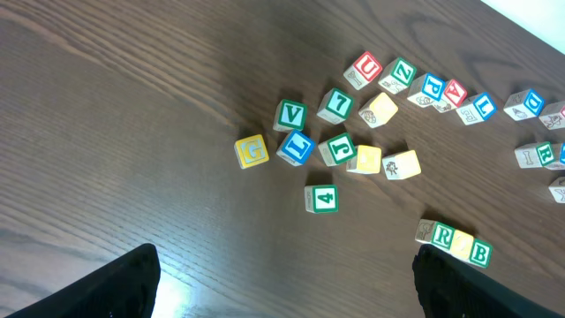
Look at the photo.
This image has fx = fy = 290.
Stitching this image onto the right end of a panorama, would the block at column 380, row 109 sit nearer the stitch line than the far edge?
no
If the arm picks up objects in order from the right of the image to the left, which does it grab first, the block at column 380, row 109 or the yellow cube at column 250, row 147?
the block
